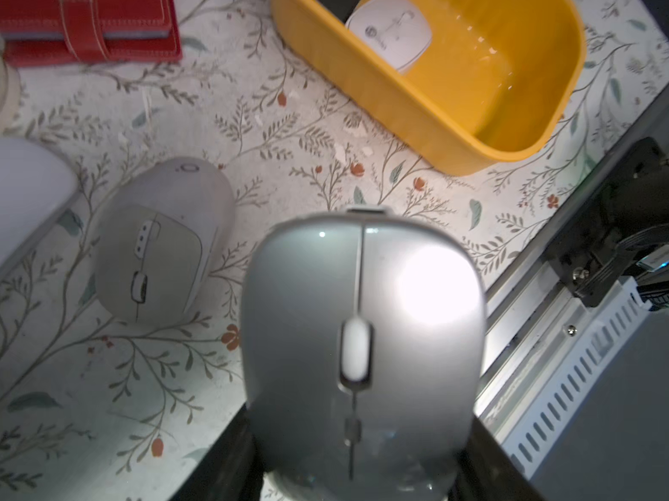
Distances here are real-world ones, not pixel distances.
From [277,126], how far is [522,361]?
0.281m

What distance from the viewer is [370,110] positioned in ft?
0.763

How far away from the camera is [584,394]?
0.251 m

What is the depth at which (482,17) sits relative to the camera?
0.845 feet

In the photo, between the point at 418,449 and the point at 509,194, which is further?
the point at 509,194

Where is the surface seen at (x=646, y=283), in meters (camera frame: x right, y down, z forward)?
(0.326, 0.032, 0.280)

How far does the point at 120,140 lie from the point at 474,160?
0.827 feet

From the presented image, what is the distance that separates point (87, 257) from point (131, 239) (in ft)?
0.179

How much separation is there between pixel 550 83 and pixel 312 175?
0.685 feet

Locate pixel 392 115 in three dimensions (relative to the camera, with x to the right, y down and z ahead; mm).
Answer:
(45, -97, 218)

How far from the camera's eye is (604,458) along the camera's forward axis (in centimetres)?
24.7

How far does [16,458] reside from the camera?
0.179 metres

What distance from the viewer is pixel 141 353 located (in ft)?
0.644

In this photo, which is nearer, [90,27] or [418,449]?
[418,449]

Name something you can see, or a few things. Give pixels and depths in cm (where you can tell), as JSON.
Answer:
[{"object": "beige mouse", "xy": [163, 244], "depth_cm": 17.1}, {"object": "grey mouse", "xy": [363, 349]}]

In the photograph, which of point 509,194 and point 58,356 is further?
point 509,194

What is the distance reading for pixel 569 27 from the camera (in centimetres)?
22.0

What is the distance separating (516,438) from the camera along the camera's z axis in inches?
9.21
